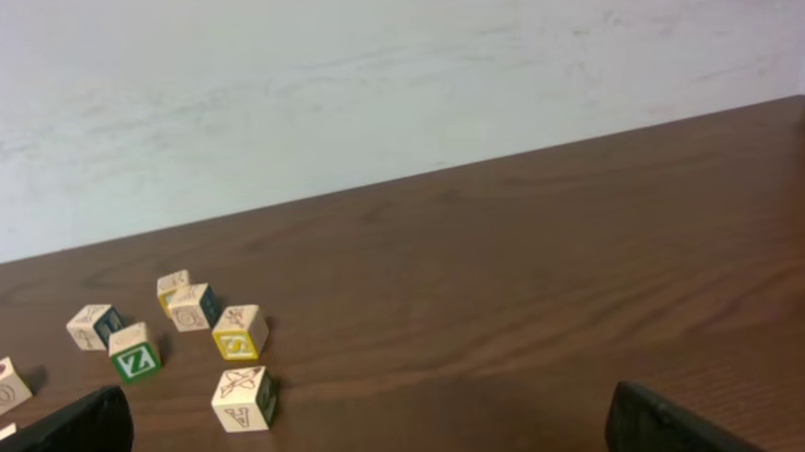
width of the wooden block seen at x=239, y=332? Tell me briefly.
42 mm or so.

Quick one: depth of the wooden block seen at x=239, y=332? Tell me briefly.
367 mm or so.

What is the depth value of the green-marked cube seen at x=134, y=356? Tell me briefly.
I'd estimate 371 mm.

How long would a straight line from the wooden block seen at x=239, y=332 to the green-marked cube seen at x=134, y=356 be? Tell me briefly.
Roughly 85 mm.

